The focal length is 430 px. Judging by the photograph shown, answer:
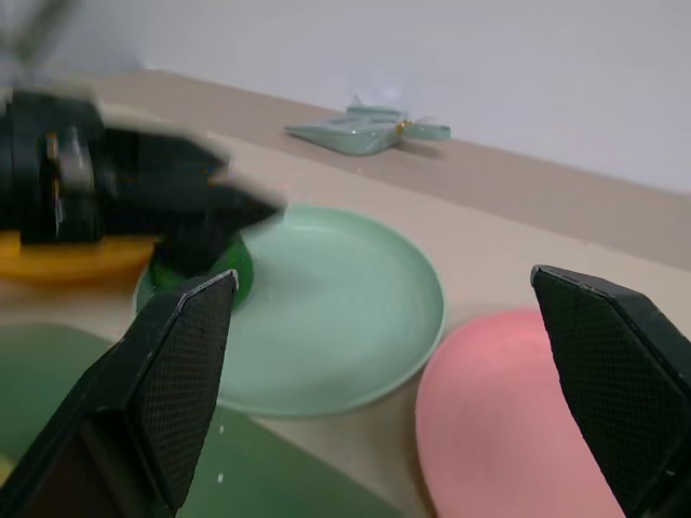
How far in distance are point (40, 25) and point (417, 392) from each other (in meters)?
1.009

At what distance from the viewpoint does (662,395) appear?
0.061 metres

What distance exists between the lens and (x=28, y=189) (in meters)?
0.148

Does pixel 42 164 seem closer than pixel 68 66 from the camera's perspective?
Yes

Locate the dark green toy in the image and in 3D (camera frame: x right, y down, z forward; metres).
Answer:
[244,268], at (-0.061, 0.007, 0.272)

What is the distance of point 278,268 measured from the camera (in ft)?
1.025

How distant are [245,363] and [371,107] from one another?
46.4cm

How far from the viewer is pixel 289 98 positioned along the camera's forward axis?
67.2cm

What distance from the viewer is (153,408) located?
0.203 feet

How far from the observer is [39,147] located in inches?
5.93

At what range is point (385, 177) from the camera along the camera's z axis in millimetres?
471

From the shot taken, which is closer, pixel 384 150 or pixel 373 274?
pixel 373 274

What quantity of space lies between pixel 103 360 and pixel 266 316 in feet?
0.688

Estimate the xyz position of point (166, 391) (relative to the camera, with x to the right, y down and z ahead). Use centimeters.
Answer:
(-2.7, 2.1, 6.6)

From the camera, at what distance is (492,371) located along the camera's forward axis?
0.240 m

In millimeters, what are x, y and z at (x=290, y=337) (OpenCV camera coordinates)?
(-30, 48, 258)

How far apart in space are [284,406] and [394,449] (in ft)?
0.191
